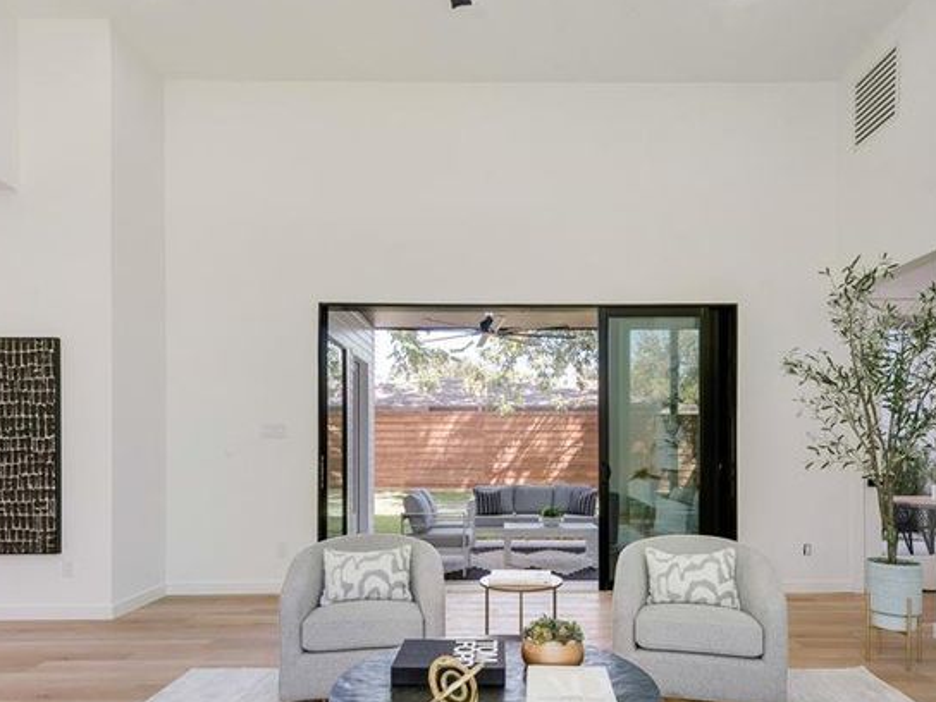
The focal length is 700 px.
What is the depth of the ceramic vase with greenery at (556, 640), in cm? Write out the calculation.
Endpoints: (520, 641), (584, 640)
Real size ≈ 23.3 cm
Apparent size = √((584 - 520)² + (641 - 640)²) = 64 px
Distance from the camera = focal length · real size / apparent size = 700 · 23.3 / 64 = 254.8 cm
